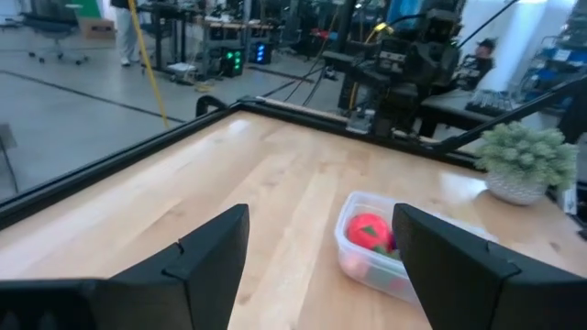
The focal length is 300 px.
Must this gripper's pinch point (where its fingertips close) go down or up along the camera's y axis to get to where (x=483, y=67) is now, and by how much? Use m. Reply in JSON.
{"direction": "up", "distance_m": 0.192}

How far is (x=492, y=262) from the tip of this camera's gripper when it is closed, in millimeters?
57

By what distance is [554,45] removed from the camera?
12.725 ft

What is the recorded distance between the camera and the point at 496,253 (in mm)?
66

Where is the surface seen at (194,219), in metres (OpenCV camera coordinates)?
(-0.121, 0.062, 0.355)

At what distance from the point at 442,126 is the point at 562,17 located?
446.1cm

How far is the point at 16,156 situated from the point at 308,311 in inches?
95.47

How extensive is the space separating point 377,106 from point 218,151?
0.39m

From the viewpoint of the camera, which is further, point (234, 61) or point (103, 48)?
point (103, 48)

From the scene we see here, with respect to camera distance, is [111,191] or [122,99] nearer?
[111,191]

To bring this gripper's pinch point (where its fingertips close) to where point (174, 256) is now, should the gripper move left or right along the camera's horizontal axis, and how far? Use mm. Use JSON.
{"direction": "left", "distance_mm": 37}

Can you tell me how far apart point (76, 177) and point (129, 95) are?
3.20 m

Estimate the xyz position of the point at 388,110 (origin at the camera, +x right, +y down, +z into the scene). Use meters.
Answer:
(0.220, -0.136, 0.704)

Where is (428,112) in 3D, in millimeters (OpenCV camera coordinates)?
(453, -190, 1008)

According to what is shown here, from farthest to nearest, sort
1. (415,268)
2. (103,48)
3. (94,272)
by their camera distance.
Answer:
(103,48) → (94,272) → (415,268)

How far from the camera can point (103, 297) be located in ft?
0.12

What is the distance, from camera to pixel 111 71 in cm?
373.7

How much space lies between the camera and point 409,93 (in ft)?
2.17

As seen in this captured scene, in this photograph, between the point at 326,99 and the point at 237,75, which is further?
the point at 237,75

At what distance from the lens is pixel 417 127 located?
41.57 inches

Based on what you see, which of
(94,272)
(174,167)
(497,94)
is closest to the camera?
(94,272)

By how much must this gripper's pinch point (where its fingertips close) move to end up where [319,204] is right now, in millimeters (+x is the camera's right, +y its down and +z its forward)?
(24, 35, 324)

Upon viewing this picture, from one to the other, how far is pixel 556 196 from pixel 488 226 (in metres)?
0.26

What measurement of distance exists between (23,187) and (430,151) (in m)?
2.07

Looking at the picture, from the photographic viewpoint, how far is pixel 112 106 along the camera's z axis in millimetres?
2834

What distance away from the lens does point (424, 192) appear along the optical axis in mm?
528

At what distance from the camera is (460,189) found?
0.56m
